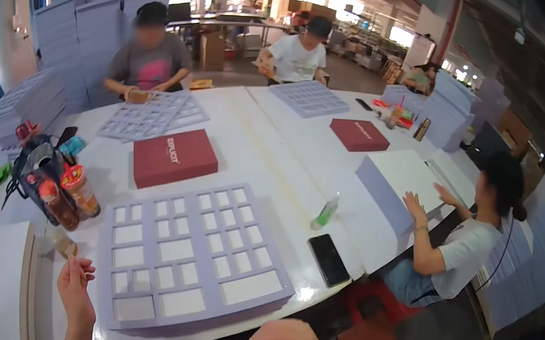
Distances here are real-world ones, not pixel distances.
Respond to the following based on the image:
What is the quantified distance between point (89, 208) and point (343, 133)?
3.887 feet

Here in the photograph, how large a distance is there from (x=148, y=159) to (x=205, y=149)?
0.724ft

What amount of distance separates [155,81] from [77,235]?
3.395 feet

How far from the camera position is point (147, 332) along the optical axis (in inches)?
13.58

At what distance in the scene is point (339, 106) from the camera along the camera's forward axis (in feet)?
4.56

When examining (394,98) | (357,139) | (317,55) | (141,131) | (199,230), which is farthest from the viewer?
(394,98)

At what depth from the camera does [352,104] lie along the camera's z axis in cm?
155.6

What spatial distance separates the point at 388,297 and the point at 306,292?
74.7cm

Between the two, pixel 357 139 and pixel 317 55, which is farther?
pixel 317 55

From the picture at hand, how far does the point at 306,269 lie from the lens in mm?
575

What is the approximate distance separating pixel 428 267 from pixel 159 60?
1649mm

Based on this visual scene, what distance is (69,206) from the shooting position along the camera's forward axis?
0.49 metres

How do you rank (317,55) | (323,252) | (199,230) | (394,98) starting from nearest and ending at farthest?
(199,230)
(323,252)
(317,55)
(394,98)

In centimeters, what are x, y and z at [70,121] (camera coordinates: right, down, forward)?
(-115.1, -31.7, 86.6)

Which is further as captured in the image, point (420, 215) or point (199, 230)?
point (420, 215)

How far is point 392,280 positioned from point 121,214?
110.1cm

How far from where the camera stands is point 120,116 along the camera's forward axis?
94.0cm

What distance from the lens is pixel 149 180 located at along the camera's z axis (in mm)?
659

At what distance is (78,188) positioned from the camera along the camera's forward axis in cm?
44.1

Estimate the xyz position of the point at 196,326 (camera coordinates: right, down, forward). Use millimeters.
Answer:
(-166, 358, 391)

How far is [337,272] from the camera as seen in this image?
1.916 feet

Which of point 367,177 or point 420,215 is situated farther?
point 367,177

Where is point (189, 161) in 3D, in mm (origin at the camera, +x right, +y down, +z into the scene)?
(-291, -32, 745)
